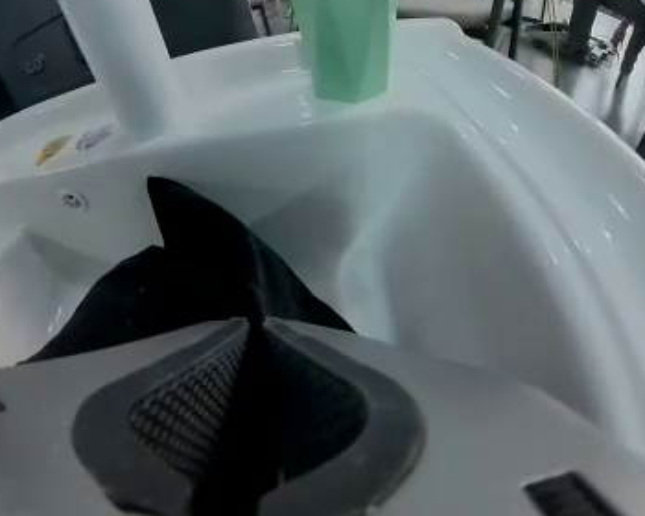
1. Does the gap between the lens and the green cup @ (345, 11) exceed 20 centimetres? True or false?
false
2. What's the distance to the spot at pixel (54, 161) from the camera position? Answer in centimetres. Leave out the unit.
15.8
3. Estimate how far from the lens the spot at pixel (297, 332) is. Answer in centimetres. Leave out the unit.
10.8
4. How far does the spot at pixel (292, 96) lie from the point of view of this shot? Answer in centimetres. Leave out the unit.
16.8
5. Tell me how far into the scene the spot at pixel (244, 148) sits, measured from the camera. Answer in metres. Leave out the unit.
0.159
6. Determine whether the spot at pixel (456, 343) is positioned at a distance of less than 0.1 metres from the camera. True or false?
false
